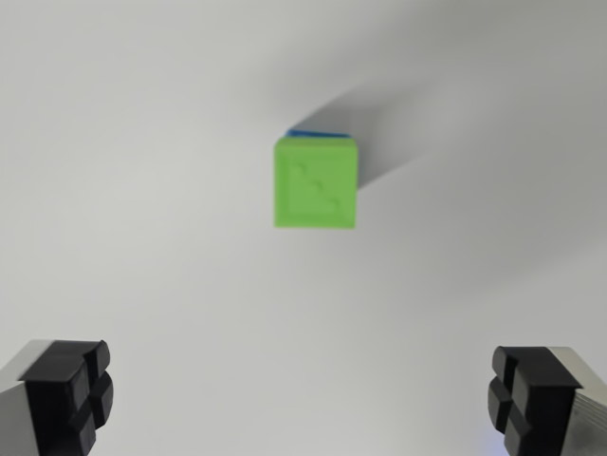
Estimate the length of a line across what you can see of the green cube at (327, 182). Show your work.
Physical size ≈ 5.2 cm
Endpoints: (275, 182), (357, 182)
Size in the image = 357 - 275 = 82 px
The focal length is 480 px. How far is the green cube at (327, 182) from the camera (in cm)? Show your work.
Distance from the camera = focal length × physical size / size in the image = 480 × 5.2 / 82 = 30.4 cm
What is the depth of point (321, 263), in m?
0.436
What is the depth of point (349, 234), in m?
0.427
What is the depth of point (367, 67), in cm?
38.7
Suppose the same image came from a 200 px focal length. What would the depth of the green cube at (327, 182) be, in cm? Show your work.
Distance from the camera = focal length × physical size / size in the image = 200 × 5.2 / 82 = 12.7 cm
